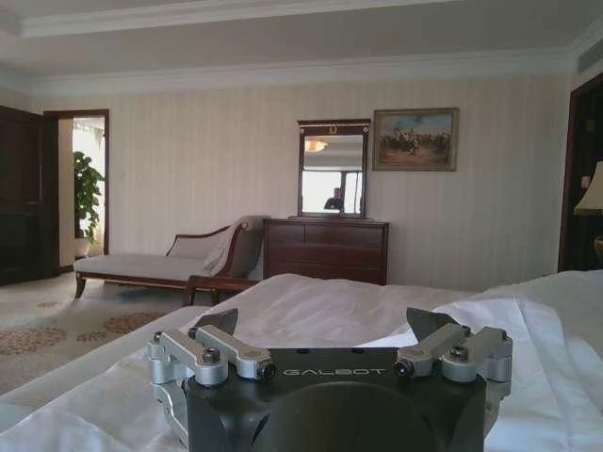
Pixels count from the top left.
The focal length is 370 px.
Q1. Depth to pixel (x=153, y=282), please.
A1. It's 3.38 m away.

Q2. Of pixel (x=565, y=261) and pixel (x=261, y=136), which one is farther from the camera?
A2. Pixel (x=261, y=136) is the more distant one.

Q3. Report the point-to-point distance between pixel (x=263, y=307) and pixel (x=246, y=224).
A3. Just about 1.91 m.

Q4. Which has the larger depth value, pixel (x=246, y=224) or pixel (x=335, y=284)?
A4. Looks like pixel (x=246, y=224).

